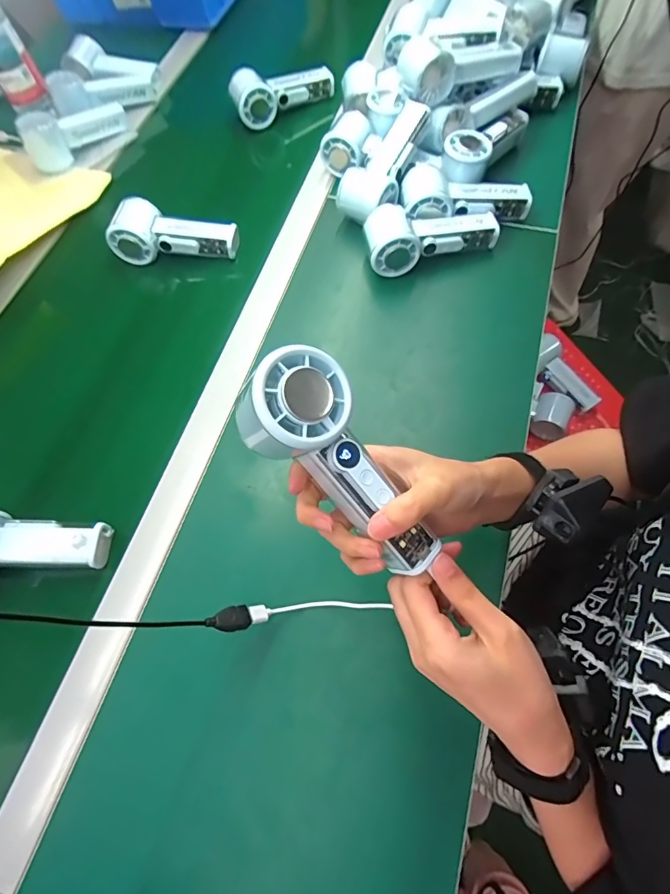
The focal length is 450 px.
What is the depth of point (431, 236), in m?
0.493
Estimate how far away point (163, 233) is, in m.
0.539
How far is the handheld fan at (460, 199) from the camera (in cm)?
54.2
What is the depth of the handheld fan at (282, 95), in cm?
67.8
